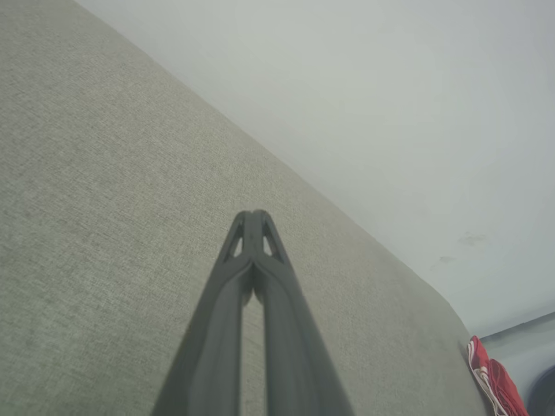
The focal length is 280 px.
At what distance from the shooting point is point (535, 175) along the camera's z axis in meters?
0.688

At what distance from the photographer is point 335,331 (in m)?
0.286

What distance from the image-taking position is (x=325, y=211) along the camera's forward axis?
0.438 m

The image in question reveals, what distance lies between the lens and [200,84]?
2.017 ft

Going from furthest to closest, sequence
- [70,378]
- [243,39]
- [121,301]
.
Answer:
[243,39]
[121,301]
[70,378]

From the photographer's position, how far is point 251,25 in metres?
0.540

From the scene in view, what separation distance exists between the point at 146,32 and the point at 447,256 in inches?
38.93

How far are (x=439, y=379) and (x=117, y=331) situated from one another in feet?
1.341

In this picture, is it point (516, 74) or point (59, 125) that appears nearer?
point (59, 125)

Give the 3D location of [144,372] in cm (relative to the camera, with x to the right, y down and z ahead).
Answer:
(-7.8, 9.7, 16.2)

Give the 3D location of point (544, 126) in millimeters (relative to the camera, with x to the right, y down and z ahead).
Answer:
(585, -179, 614)

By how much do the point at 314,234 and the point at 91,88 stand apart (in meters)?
0.294

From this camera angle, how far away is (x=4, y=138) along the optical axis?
0.174m

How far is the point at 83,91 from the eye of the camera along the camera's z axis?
0.805 feet

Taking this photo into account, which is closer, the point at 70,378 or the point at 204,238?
the point at 70,378

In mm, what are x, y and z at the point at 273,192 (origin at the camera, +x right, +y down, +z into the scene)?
(-5, -21, 364)

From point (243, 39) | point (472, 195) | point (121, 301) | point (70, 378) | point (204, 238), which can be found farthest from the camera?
point (472, 195)

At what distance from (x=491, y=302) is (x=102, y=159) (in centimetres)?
121.8

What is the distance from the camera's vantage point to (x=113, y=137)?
0.237 meters

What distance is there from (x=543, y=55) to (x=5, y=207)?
83.0 cm

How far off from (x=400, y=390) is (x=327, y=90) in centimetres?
53.9

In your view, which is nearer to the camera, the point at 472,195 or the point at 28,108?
the point at 28,108

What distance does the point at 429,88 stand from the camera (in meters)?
0.588
